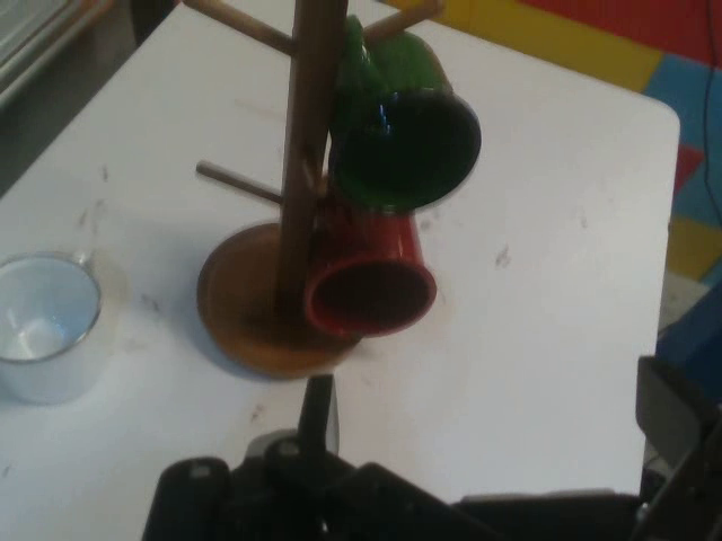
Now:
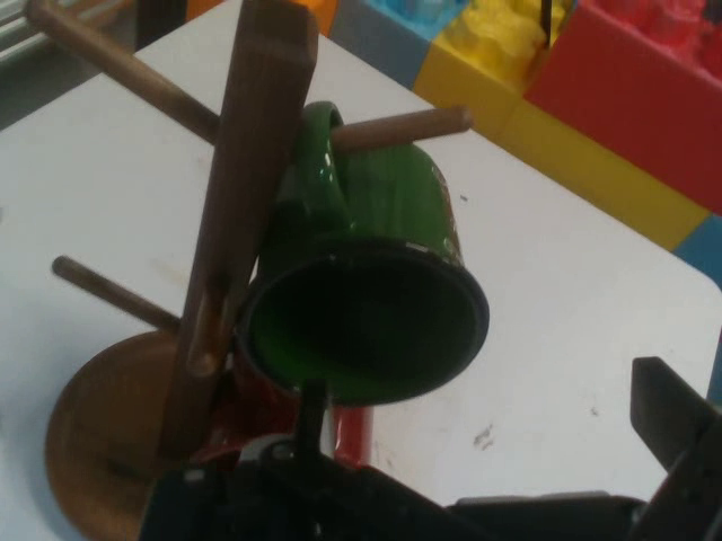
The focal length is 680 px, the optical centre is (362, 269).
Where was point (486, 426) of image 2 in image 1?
[503, 249]
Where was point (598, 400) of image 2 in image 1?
[586, 213]
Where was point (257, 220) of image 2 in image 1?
[325, 100]
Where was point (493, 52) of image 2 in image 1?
out of view
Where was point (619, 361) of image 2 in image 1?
[599, 181]
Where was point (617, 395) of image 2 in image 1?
[601, 206]
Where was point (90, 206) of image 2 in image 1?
[166, 151]
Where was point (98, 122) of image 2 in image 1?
[149, 86]
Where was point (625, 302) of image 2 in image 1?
[596, 136]
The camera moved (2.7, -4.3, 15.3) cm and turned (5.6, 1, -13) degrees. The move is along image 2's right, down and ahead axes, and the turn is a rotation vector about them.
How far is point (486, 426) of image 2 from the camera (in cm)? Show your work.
Match in image 1: (503, 249)
Lens distortion: small
Corrected for the turn = (503, 249) rotated by (-5.6, -1, 13) degrees = (485, 346)
Parallax in y = 346 - 426 = -80 px
Pixels from centre = 346 - 269 = 77 px
Depth = (focal length × move down - pixels from centre × move ahead) / parallax = (680 × (-4.3) - 77 × 15.3) / (-80) = (-2924 - 1178.1) / (-80) = -4102.1 / (-80) = 51.3 cm
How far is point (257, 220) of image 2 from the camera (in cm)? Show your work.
Match in image 1: (325, 100)
Lens distortion: small
Corrected for the turn = (325, 100) rotated by (-5.6, -1, 13) degrees = (345, 163)
Parallax in x = 345 - 257 = 88 px
Pixels from centre = 345 - 362 = -17 px
Depth = (focal length × move right - pixels from centre × move ahead) / parallax = (680 × 2.7 - (-17) × 15.3) / 88 = (1836 - (-260.1)) / 88 = 2096.1 / 88 = 23.8 cm
